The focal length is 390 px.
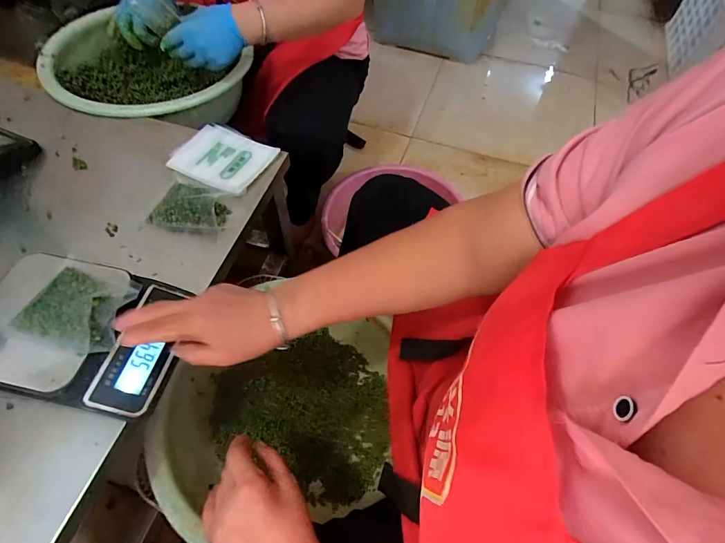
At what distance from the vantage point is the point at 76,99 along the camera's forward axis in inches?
26.49

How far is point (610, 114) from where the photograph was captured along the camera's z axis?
154.8 centimetres

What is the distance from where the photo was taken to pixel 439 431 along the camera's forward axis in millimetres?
318

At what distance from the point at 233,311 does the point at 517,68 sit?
1875 millimetres

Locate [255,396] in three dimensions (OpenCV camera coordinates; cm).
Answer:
(-17.0, 19.9, 61.7)

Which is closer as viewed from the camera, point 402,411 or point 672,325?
point 672,325

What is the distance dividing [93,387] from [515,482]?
40.6 cm

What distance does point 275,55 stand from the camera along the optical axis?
80.3cm

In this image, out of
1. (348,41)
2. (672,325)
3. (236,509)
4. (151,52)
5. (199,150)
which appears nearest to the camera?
(672,325)

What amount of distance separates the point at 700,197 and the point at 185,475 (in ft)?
1.985

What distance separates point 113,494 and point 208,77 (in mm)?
837

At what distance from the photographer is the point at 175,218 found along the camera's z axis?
1.759 ft

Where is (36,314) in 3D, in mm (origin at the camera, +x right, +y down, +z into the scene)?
(-331, 44, 393)

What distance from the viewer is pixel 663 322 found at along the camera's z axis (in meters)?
0.169

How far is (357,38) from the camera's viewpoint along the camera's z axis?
89.6 centimetres

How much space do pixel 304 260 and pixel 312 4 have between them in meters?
0.606

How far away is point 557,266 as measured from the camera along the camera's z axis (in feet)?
0.784

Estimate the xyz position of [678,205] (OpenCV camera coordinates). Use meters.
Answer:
(0.154, -0.032, 0.189)

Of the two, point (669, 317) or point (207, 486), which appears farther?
point (207, 486)

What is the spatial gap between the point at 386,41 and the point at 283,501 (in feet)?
5.507

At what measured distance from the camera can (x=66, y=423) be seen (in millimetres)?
413

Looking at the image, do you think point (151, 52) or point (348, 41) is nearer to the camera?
point (151, 52)

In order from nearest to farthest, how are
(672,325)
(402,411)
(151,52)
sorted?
(672,325) < (402,411) < (151,52)
